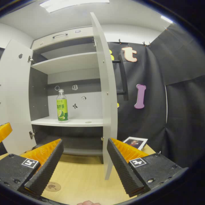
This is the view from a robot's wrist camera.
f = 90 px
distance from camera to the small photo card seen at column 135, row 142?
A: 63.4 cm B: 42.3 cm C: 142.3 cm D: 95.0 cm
A: 63.4 cm
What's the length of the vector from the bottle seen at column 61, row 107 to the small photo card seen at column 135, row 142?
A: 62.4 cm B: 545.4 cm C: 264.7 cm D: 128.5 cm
A: 62.4 cm
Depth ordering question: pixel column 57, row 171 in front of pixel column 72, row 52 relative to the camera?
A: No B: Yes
B: Yes
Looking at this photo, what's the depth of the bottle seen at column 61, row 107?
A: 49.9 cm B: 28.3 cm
A: 49.9 cm
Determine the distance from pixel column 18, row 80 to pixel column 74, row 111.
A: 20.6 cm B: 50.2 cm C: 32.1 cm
B: 50.2 cm
